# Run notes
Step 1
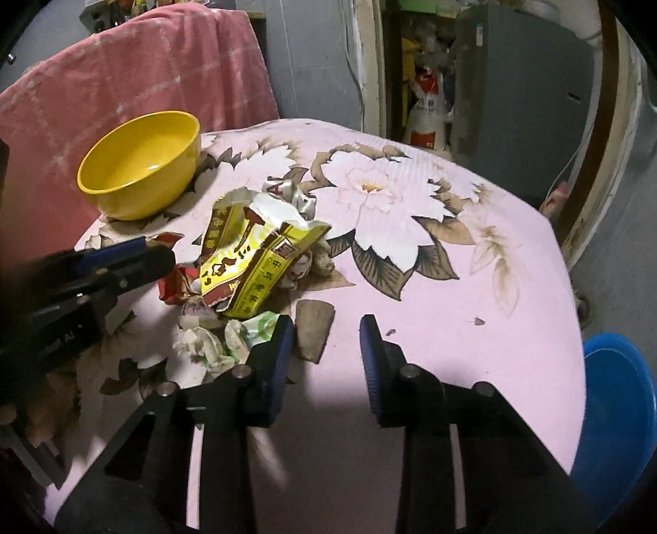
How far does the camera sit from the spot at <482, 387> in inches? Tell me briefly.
The depth is 2.5 in.
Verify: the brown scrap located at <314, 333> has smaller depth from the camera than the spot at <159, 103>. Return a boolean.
True
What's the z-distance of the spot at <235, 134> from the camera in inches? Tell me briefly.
Its depth is about 10.4 in.
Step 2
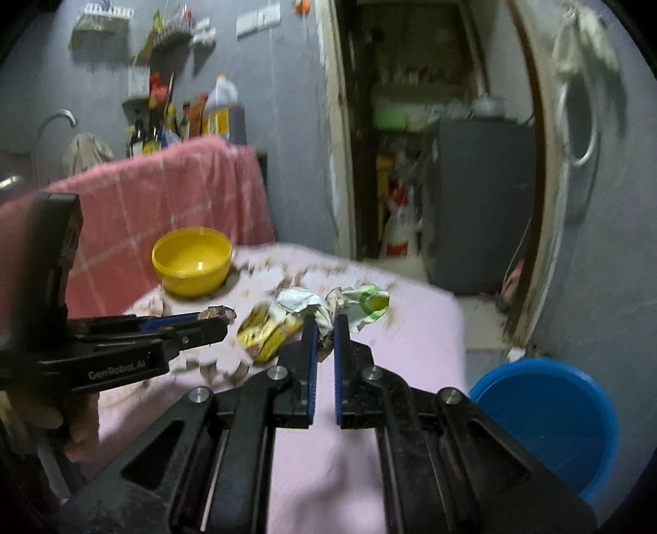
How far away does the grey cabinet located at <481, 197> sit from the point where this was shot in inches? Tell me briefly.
I'd estimate 36.0 in.
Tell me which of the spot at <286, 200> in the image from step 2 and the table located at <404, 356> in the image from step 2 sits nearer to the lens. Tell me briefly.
The table located at <404, 356> in the image from step 2, it seems.
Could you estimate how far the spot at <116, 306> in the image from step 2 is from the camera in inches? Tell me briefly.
It's roughly 12.1 in from the lens.
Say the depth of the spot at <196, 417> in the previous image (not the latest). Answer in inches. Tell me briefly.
Estimated at 2.5 in.
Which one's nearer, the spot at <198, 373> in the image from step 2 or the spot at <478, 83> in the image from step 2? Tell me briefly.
The spot at <198, 373> in the image from step 2, by the look of it.
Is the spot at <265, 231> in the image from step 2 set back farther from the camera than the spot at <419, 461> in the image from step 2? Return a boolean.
True
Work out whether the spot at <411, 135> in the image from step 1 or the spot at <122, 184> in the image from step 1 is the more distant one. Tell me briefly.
The spot at <411, 135> in the image from step 1.
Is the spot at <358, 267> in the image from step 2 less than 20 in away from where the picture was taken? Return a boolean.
True
